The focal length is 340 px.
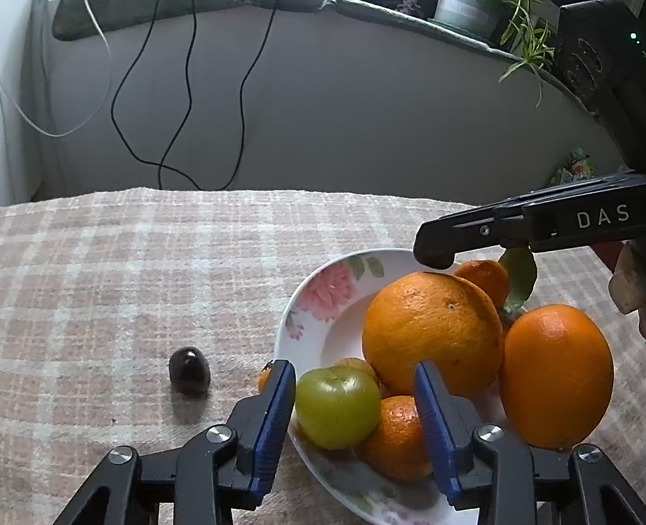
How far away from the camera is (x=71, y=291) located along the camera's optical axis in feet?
0.588

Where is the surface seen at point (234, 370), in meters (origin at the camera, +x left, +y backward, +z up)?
(0.048, -0.172, -0.056)

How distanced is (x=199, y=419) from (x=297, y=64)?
1.612 ft

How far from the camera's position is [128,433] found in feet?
0.429

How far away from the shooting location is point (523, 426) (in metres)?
0.125

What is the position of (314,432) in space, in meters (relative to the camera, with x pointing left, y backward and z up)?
(0.004, -0.113, -0.061)

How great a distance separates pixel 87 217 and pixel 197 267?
4.56 inches

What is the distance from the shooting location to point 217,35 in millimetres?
390

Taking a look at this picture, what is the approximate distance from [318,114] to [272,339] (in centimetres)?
44.8

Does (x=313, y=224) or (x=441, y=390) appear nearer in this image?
(x=441, y=390)

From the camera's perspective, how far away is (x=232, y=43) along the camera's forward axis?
0.404 meters

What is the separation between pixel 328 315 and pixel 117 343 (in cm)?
12.3

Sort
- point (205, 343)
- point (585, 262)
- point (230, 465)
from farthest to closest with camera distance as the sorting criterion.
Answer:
point (585, 262)
point (205, 343)
point (230, 465)

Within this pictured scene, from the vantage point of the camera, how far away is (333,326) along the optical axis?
0.182 metres

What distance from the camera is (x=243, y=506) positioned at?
0.064 metres

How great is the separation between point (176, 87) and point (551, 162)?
868mm

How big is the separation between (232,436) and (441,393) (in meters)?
0.060

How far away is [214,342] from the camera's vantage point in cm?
18.1

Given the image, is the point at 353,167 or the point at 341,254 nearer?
the point at 341,254

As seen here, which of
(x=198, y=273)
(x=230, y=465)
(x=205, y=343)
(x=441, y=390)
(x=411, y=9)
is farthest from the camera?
(x=411, y=9)

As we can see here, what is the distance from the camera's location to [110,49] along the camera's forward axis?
13.67 inches

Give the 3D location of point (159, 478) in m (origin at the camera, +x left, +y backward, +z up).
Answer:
(0.041, -0.063, -0.051)

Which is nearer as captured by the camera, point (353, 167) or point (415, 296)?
point (415, 296)
